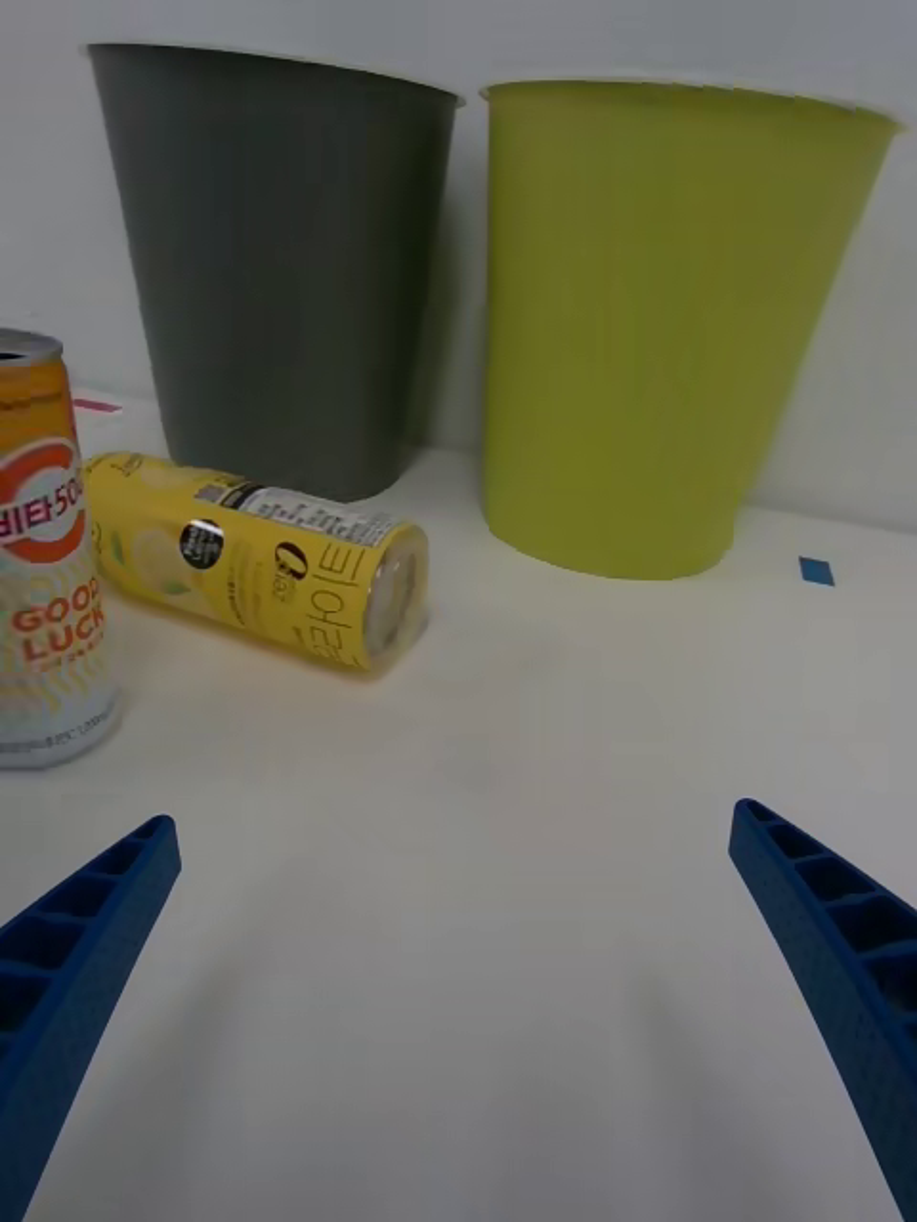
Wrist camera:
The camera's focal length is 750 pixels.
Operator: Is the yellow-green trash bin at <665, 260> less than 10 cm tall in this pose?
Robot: no
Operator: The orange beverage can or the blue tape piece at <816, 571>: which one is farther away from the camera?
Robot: the blue tape piece
